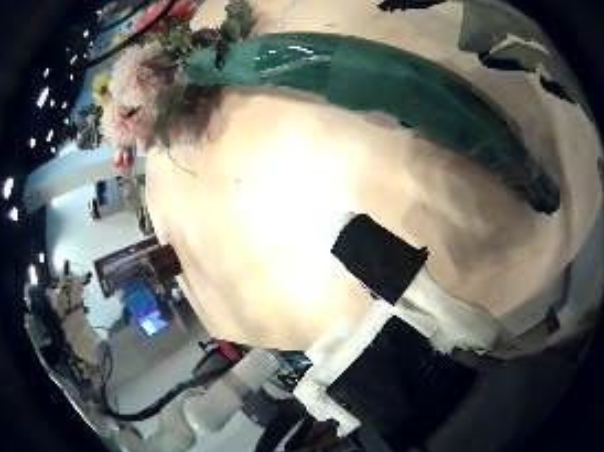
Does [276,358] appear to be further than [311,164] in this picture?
Yes

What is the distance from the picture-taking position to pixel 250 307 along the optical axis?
27.6 centimetres

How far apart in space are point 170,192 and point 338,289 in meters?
0.45

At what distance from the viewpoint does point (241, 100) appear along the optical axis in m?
0.15

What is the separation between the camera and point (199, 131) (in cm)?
21.4

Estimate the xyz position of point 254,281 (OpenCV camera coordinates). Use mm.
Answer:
(-71, 82, 237)

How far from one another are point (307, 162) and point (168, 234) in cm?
58.3

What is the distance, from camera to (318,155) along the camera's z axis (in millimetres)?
129

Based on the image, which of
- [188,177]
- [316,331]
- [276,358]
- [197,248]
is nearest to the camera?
[316,331]

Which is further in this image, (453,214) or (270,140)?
(270,140)

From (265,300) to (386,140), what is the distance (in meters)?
0.25

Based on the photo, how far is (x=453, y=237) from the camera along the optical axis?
0.09 meters

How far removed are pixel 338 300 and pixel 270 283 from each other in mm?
97

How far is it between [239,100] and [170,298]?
5.012 feet

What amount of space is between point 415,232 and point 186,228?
1.404 feet

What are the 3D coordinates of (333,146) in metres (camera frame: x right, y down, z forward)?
(0.024, -0.061, 0.120)

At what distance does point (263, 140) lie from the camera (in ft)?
0.50

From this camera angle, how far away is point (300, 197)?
0.493 feet

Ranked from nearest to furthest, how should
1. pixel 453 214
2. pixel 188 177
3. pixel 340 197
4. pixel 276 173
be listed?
pixel 453 214 → pixel 340 197 → pixel 276 173 → pixel 188 177

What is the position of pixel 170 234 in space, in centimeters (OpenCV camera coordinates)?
(-43.1, 3.0, 46.1)

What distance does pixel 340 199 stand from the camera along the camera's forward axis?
5.12 inches

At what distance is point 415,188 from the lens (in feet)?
0.32

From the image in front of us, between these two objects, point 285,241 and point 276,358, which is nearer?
point 285,241
